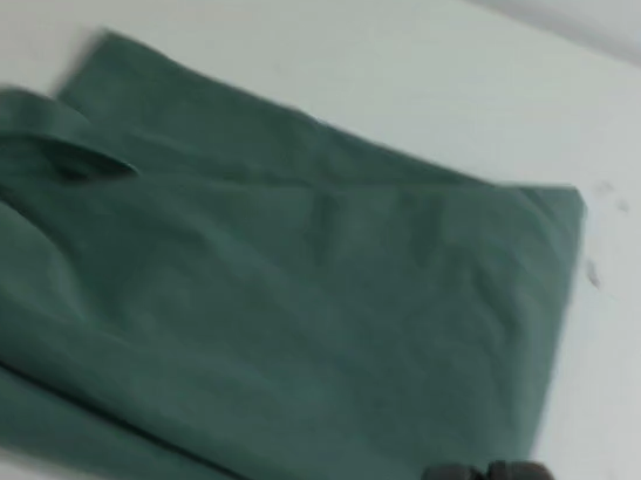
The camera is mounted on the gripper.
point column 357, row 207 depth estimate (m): 0.623
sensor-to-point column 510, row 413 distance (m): 0.556
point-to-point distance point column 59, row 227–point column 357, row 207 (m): 0.164
